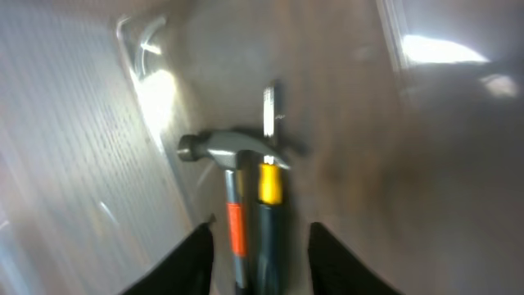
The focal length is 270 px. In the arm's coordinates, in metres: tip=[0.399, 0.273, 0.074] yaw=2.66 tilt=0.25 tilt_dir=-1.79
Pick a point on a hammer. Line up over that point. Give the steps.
Hammer: at (219, 146)
Where the gripper would land: (267, 182)
Error right in the image: about -0.031 m
Error up in the image: about 0.021 m
Image right, in the arm's axes = (cos(yaw), sin(yaw)) = (cos(2.66), sin(2.66)) = (-0.886, 0.463)
Image up, in the arm's axes = (-sin(yaw), cos(yaw)) = (-0.463, -0.886)
Move = error right * image right + error up * image up = -0.031 * (-0.886, 0.463) + 0.021 * (-0.463, -0.886) = (0.018, -0.033) m
New position = tip + move = (0.399, 0.273) + (0.018, -0.033) = (0.417, 0.240) m
Length of the move = sqrt(0.018^2 + (-0.033)^2) = 0.038 m
Already lined up (within 0.02 m)? 0.038 >= 0.02, so no
